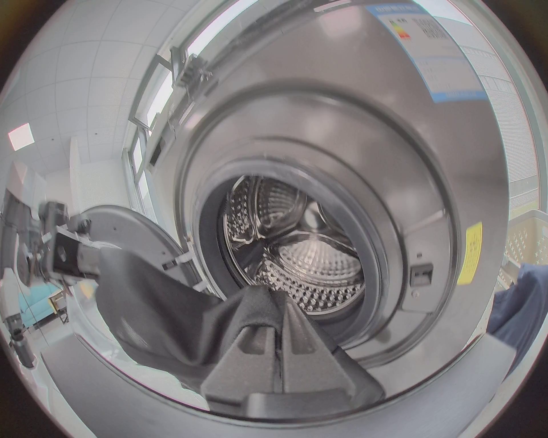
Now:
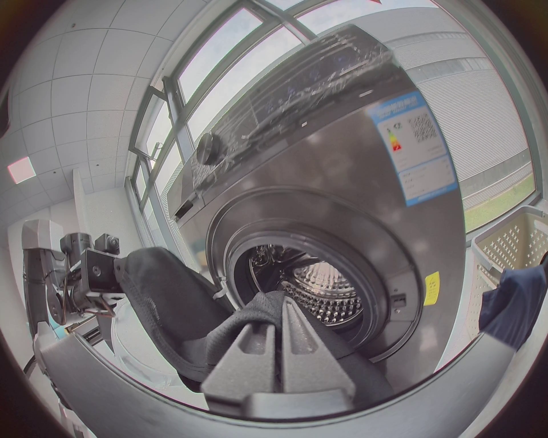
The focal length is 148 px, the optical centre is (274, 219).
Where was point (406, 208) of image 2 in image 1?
[432, 105]
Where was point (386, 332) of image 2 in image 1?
[392, 328]
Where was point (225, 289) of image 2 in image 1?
[191, 252]
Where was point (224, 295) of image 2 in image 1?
[190, 260]
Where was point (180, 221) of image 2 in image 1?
[154, 169]
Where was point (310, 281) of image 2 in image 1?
[297, 264]
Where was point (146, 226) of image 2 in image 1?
[139, 199]
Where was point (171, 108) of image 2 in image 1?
[175, 77]
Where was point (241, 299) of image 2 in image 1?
[206, 265]
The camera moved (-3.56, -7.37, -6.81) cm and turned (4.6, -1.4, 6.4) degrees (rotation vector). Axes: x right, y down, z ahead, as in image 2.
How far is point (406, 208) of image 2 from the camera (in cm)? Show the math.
Match in image 1: (432, 105)
Lens distortion: too large to triangulate
Depth ≈ 12.4 cm
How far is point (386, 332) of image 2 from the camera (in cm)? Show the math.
Match in image 1: (392, 328)
Lens distortion: too large to triangulate
Depth ≈ 17.1 cm
